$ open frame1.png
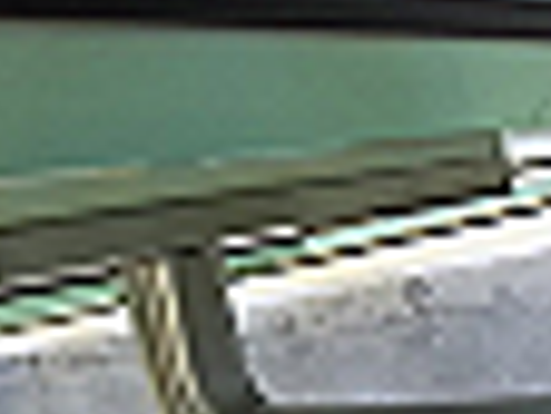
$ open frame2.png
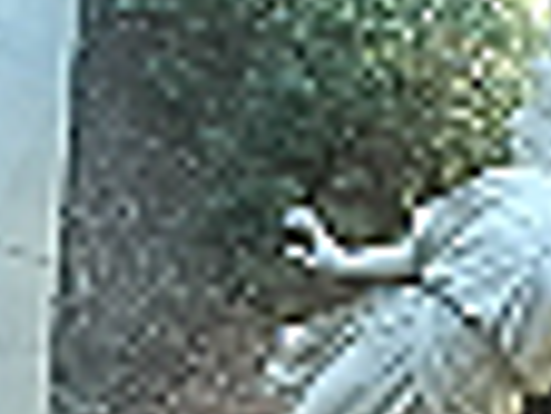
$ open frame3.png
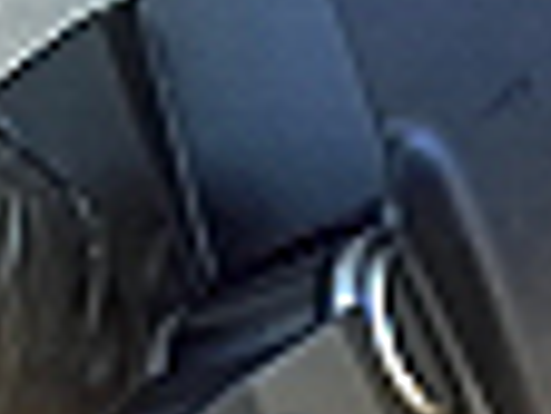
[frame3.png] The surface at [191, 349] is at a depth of five hundred twenty-nine millimetres.
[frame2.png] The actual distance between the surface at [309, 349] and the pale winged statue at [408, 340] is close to three hundred eight millimetres.
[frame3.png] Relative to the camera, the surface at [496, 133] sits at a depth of five hundred nineteen millimetres.
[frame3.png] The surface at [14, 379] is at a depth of five hundred fifteen millimetres.
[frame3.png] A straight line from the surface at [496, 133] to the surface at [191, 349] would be two hundred nineteen millimetres long.
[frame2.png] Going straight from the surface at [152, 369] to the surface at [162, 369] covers twenty-six millimetres.
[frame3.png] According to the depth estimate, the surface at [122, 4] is six hundred eighty millimetres from the camera.
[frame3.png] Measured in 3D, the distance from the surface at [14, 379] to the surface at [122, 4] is three hundred one millimetres.
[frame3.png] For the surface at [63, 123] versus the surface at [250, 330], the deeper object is the surface at [63, 123].
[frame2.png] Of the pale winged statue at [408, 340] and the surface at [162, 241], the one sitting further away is the surface at [162, 241].
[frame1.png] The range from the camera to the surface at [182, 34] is one hundred thirty-one millimetres.
